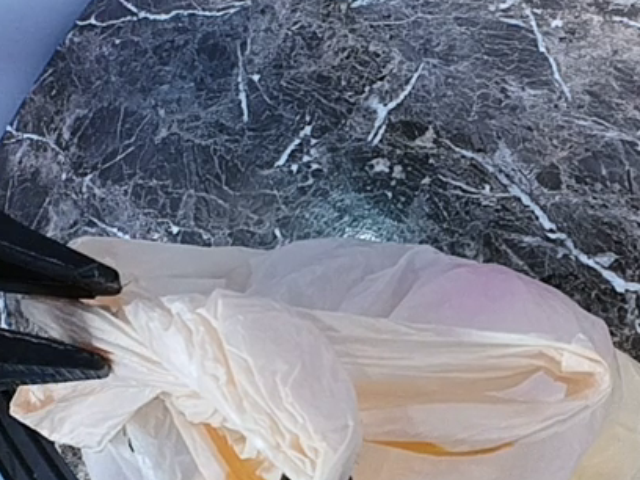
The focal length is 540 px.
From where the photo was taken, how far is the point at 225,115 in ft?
1.39

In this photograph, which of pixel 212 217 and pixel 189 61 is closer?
pixel 212 217

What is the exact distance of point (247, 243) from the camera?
1.230 ft

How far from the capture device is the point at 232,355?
100 mm

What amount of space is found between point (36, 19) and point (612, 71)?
25.95 inches

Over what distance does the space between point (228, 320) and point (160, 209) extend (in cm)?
34.0

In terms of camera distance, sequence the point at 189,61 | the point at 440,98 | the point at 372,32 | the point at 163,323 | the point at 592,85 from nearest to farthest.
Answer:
1. the point at 163,323
2. the point at 592,85
3. the point at 440,98
4. the point at 372,32
5. the point at 189,61

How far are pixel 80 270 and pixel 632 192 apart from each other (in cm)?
28.3

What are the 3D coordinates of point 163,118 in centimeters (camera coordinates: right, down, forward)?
(-13.9, -10.7, 45.6)

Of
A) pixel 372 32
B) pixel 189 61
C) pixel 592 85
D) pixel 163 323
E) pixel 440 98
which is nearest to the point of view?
pixel 163 323

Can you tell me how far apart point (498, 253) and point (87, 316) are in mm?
233

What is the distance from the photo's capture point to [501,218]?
304mm

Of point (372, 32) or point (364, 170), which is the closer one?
point (364, 170)

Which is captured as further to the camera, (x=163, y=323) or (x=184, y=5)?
(x=184, y=5)

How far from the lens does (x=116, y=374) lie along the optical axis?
134 mm

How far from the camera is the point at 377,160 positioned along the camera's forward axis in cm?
35.1

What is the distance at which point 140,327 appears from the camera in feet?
0.40

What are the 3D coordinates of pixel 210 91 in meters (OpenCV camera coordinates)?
(-0.093, -0.126, 0.440)

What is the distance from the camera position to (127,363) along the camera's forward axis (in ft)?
0.42

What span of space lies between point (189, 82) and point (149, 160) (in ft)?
0.26

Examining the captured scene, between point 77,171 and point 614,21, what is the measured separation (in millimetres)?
483

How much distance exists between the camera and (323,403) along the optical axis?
0.09 metres

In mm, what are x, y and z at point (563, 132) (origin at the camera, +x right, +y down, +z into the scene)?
(150, -64, 302)
